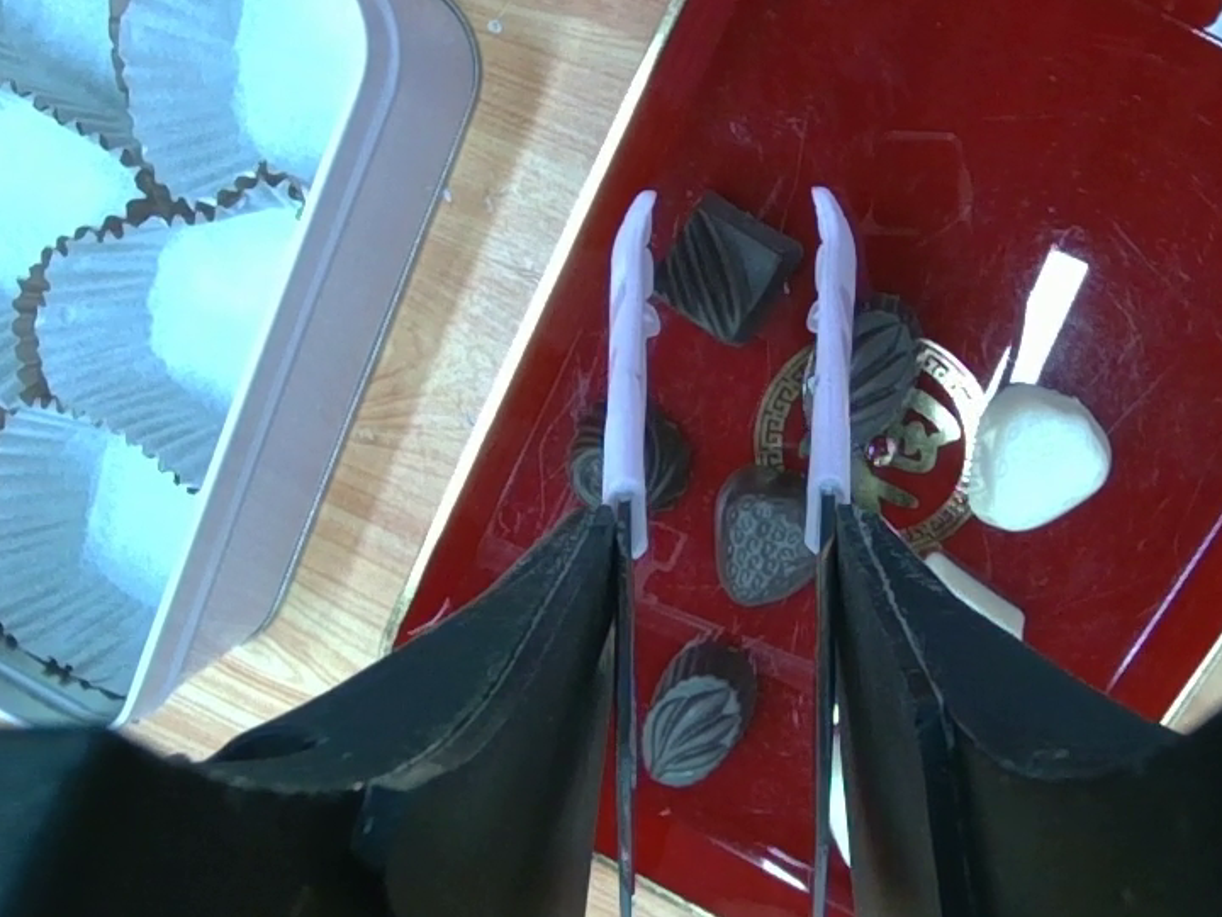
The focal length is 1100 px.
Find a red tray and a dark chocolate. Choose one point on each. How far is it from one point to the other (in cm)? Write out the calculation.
Red tray: pixel (947, 48), depth ~ 23.6 cm
Dark chocolate: pixel (728, 264), depth ~ 24.0 cm
Offset in the image plane ~ 6.6 cm
Depth offset = 24.0 - 23.6 = 0.4 cm
Straight-line distance = sqrt(offset in the image plane**2 + depth offset**2) = sqrt(6.6**2 + 0.4**2) = 6.6 cm
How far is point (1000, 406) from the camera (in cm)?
24.3
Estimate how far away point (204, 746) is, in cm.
30.3
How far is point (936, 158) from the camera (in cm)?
24.1
